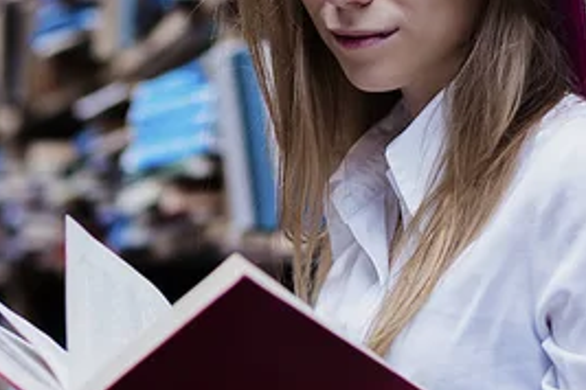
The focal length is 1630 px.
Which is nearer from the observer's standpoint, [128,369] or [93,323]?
[128,369]

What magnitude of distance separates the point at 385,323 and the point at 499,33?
0.23m

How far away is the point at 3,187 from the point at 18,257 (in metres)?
0.19

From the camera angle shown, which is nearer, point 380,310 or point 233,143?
point 380,310

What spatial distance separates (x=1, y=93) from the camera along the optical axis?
13.4ft

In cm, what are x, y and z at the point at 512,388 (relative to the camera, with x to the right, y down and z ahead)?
(14, 13, 107)

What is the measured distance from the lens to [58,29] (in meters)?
3.45

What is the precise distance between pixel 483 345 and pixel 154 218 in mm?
1624

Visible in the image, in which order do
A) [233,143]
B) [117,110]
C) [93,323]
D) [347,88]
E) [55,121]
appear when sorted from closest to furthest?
[93,323]
[347,88]
[233,143]
[117,110]
[55,121]

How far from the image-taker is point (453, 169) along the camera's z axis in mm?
1160

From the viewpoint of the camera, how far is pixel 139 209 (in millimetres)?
2630

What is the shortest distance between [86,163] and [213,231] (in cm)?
97

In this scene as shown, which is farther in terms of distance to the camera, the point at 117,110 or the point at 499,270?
the point at 117,110

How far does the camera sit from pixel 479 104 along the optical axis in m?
1.17

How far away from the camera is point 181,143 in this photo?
243 centimetres

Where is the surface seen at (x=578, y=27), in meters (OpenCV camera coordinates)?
(0.23, -0.13, 1.31)

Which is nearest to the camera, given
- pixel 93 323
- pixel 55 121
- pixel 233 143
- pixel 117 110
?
pixel 93 323

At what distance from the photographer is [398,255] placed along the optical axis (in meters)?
1.19

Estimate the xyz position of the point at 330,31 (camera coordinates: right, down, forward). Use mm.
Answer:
(27, -121, 1210)

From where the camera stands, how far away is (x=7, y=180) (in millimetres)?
3913

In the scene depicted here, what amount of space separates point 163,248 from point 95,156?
53 centimetres

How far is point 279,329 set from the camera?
0.92 meters

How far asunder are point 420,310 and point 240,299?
248 millimetres
